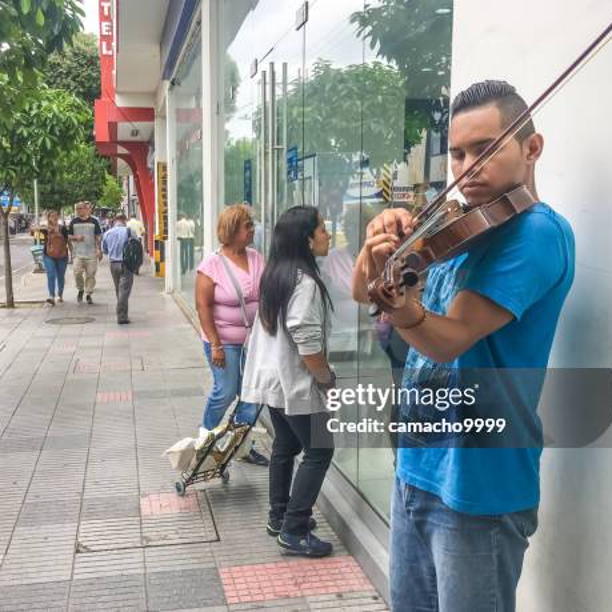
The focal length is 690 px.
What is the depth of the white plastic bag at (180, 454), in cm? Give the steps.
Opposite edges: (182, 438), (182, 472)
Real size ~ 18.9 cm
Apparent size = 472 - 438 = 34 px
Depth = focal length * real size / apparent size = 690 * 18.9 / 34 = 383.6 cm
